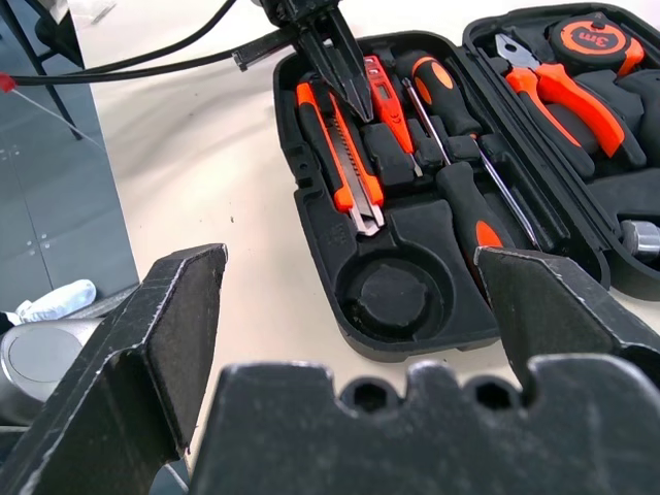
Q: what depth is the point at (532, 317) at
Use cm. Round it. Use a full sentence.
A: The point at (532, 317) lies at roughly 8 centimetres from the camera.
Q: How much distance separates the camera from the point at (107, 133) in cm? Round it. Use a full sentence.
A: The distance from the camera to the point at (107, 133) comes out to 31 centimetres.
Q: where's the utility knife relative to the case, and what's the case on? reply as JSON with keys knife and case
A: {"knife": "in the black tool case", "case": "on the pale table"}
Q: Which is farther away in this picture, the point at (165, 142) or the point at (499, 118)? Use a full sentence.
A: Between the point at (165, 142) and the point at (499, 118), the object deeper in the scene is the point at (165, 142).
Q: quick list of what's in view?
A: An open black tool case with a utility knife, screwdrivers, pliers, a tape measure and a red pen-like tool, plus a pale table, black cables and black gripper parts.
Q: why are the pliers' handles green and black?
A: They aren't green and black, the pliers' handles are orange and black.
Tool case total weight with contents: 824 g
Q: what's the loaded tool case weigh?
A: The loaded tool case weighs 824 g.
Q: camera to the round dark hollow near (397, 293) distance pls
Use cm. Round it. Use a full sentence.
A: The range from the camera to the round dark hollow near (397, 293) is 21 centimetres.
